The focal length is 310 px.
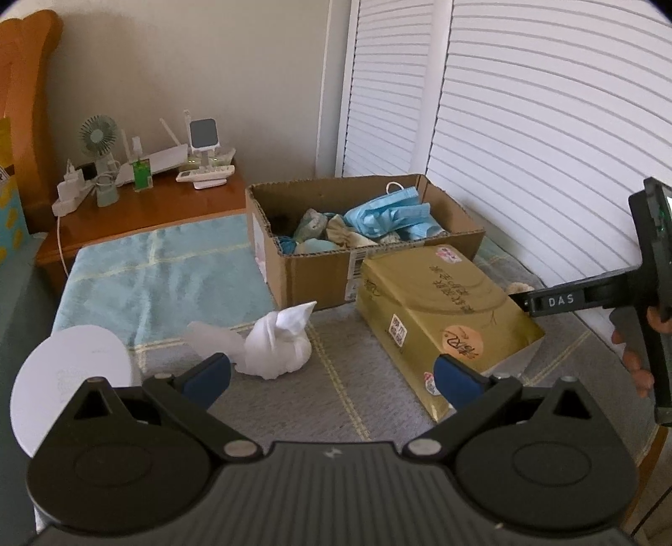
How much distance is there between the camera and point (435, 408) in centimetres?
19.1

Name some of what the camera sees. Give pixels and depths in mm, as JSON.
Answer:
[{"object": "wooden nightstand", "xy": [143, 219], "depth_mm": 509}, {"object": "round white lid", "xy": [72, 378], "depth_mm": 123}, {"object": "small green fan", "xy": [99, 139], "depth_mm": 480}]

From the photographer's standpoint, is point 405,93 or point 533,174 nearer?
point 533,174

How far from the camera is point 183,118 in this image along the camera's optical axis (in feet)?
2.34

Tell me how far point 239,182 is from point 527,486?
2.336 ft

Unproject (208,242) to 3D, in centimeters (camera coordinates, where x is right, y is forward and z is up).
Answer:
(-14.7, 35.2, 4.7)

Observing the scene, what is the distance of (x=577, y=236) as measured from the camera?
0.29 metres

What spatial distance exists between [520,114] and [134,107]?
0.89 metres

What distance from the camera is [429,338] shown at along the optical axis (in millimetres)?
188

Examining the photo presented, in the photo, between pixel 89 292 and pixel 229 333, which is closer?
pixel 229 333

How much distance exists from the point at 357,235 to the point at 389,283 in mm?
106

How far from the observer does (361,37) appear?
0.66 metres

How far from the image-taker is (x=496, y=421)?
0.07m

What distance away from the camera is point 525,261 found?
1.258ft

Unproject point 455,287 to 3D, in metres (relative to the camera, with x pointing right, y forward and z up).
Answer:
(0.092, 0.223, -0.004)

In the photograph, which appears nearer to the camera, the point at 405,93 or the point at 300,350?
the point at 300,350

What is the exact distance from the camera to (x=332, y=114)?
2.831 feet

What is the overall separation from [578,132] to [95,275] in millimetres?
595
